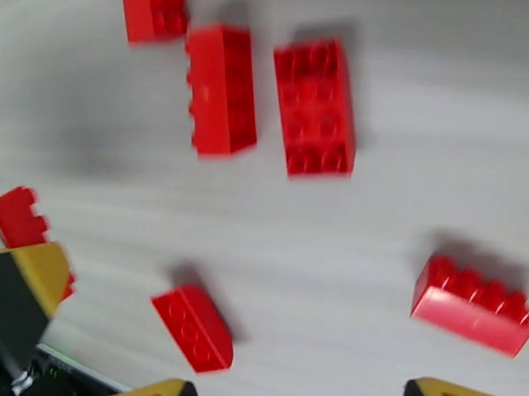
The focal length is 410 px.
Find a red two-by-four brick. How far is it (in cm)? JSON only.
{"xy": [314, 91], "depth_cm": 18.1}
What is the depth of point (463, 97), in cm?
18.1
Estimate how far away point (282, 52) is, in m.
0.181
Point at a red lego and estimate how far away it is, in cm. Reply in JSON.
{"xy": [454, 301], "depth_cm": 17.8}
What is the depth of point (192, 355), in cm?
25.5
